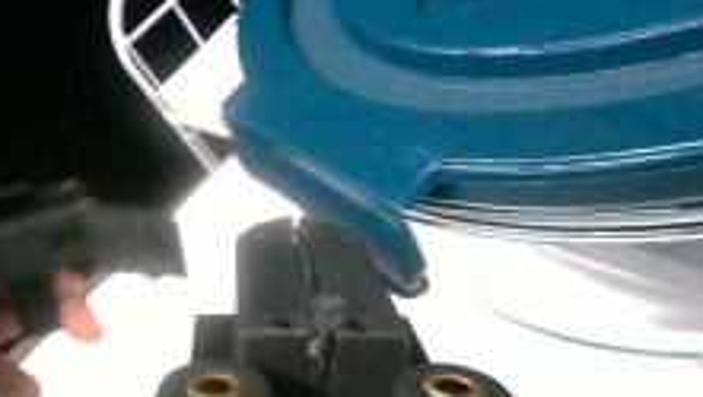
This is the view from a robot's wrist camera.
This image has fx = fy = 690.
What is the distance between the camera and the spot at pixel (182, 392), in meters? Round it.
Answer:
0.07
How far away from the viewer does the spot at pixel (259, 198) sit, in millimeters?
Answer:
549
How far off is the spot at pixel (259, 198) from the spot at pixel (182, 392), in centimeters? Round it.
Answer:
49
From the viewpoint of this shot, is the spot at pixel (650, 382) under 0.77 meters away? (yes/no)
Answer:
Yes
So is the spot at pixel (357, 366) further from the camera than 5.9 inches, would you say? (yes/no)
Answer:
No
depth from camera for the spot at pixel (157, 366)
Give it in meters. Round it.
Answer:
0.46
